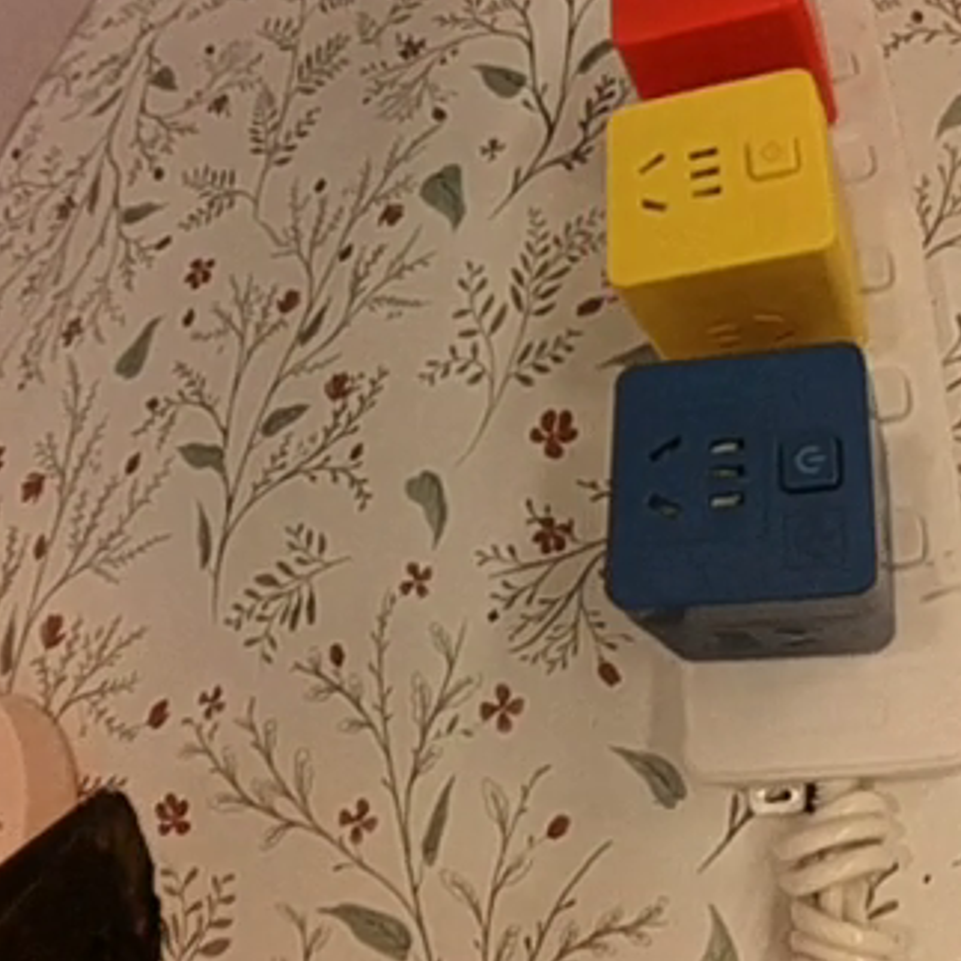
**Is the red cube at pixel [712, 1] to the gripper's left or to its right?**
right

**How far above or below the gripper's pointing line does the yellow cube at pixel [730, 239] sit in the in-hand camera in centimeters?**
0.8 cm up

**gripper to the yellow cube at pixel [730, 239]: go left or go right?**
right

